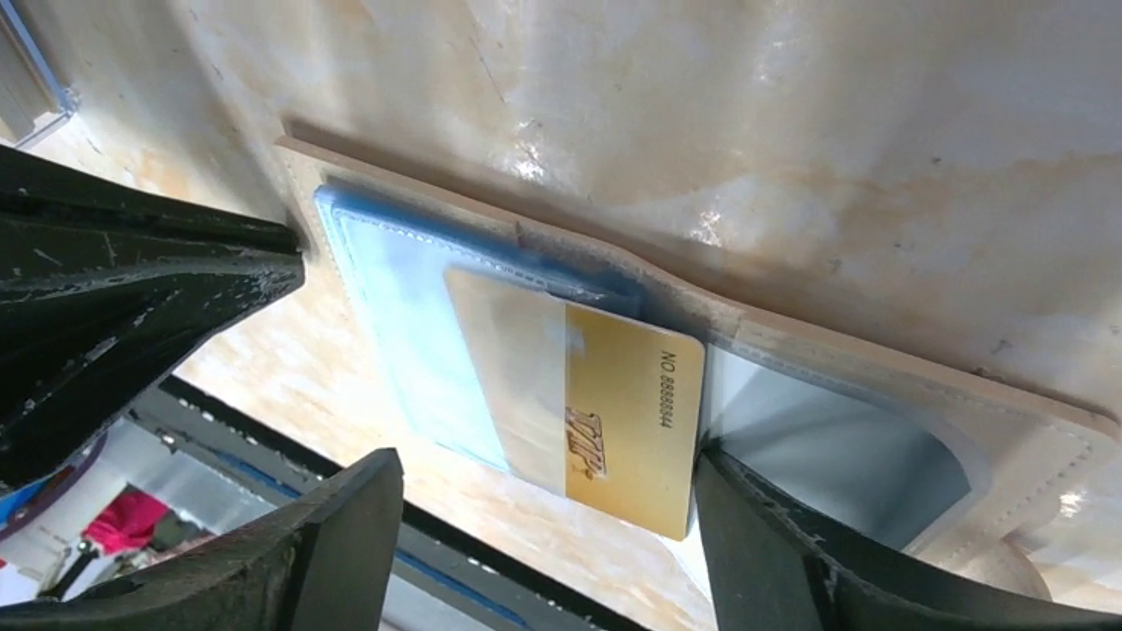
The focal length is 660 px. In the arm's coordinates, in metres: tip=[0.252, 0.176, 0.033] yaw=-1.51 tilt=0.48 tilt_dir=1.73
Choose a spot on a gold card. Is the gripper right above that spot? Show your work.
Gold card: at (590, 378)
Going straight down, the gripper lands at: (570, 423)
Error right in the picture ≈ 0.004 m
Error up in the picture ≈ 0.021 m
Picture right, in the arm's axes = (cos(yaw), sin(yaw)) = (cos(-1.51), sin(-1.51)) = (0.061, -0.998)
Picture up, in the arm's axes = (-sin(yaw), cos(yaw)) = (0.998, 0.061)
Move = error right × picture right + error up × picture up = 0.004 × (0.061, -0.998) + 0.021 × (0.998, 0.061) = (0.021, -0.003) m
Goal = tip + move = (0.252, 0.176) + (0.021, -0.003) = (0.273, 0.173) m
Distance to move = √(0.021² + (-0.003)²) = 0.021 m
Lined up (within 0.02 m)? 0.021 ≥ 0.02, so no
